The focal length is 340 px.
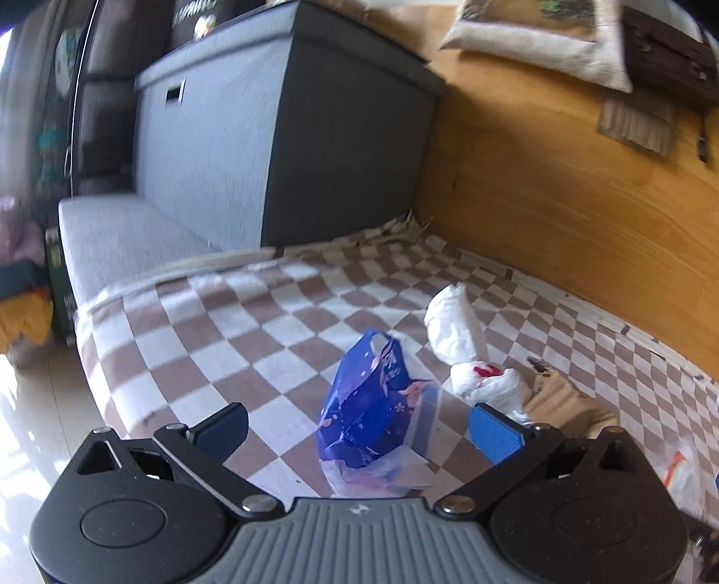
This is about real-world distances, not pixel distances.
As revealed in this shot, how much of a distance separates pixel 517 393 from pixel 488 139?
0.487 m

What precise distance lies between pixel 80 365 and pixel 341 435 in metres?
1.167

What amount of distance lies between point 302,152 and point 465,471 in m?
0.387

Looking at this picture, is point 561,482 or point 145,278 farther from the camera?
point 145,278

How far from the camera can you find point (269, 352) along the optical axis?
0.277m

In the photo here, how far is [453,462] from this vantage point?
8.52 inches

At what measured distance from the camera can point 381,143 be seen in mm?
469

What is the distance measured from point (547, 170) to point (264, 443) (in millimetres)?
578

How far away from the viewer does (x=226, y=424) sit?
11.3cm

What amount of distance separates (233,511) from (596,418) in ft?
0.818

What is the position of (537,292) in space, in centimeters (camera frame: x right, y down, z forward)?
(31.3, -6.3, 52.8)

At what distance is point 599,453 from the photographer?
69 millimetres

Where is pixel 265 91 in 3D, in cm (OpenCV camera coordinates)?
(-11.1, -28.3, 31.7)

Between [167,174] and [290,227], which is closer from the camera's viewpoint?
[290,227]

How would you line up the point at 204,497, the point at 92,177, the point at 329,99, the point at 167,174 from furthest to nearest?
1. the point at 92,177
2. the point at 167,174
3. the point at 329,99
4. the point at 204,497

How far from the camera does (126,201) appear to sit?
636 millimetres

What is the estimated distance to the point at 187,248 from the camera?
0.456 metres

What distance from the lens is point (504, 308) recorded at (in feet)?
1.498

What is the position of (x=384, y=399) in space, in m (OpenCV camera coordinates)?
(0.016, 0.045, 0.210)

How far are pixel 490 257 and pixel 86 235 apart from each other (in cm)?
75.9

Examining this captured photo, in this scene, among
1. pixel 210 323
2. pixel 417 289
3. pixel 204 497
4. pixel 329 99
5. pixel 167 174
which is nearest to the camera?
pixel 204 497

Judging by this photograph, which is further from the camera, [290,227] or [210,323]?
[290,227]

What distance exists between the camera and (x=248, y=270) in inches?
14.56
